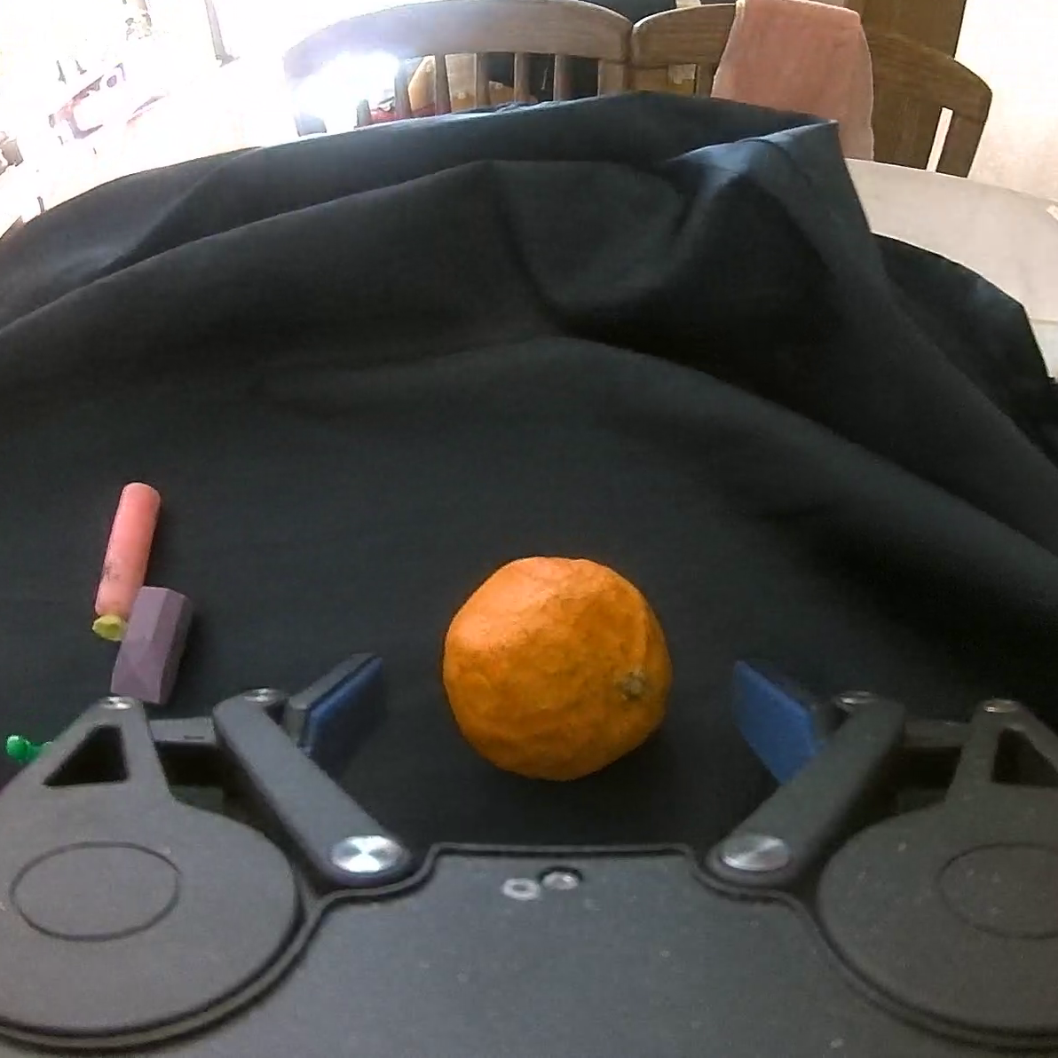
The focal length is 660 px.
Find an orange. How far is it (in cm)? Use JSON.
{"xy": [556, 668], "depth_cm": 13.5}
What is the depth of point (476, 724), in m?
0.141
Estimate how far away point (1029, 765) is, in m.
0.068
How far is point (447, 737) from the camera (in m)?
0.175
